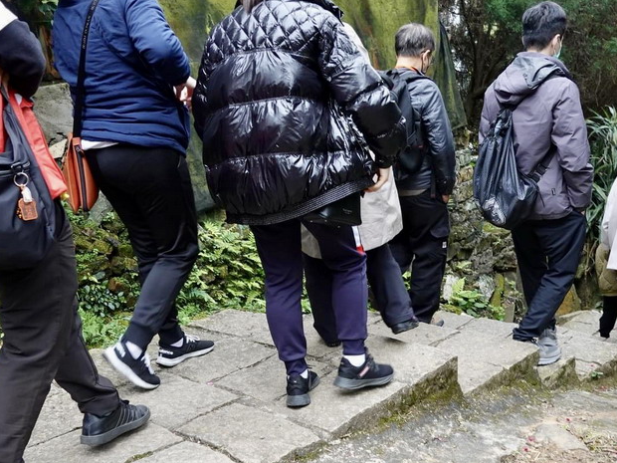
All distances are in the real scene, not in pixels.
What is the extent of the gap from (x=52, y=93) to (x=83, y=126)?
7.69 ft

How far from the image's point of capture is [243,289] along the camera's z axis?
209 inches

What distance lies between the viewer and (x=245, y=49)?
271 centimetres

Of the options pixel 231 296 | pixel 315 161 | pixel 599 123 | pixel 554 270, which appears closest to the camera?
pixel 315 161

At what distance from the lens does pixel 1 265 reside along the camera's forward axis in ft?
6.52

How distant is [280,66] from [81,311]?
262 centimetres

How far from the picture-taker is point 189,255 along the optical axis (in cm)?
318

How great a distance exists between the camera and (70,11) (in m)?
3.02

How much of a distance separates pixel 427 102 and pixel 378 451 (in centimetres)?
218

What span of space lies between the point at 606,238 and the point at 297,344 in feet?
10.4

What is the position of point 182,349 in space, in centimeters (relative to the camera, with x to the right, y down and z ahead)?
(-63, 60, 358)

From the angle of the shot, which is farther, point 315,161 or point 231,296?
point 231,296

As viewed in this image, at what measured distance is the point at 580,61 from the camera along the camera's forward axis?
915 centimetres

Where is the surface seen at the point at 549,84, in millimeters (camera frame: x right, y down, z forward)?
(1357, -826, 3875)

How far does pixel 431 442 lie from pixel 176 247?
1.38 metres

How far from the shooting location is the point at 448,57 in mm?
8545

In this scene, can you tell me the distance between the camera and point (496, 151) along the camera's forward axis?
4.10 meters

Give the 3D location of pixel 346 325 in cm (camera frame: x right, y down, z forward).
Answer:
(16, 39, 288)

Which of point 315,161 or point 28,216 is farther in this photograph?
point 315,161

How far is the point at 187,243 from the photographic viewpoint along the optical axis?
10.4 feet

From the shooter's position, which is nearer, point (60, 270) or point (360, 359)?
point (60, 270)

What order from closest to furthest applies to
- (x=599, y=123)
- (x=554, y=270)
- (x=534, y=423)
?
(x=534, y=423), (x=554, y=270), (x=599, y=123)

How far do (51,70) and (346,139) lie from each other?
10.9 ft
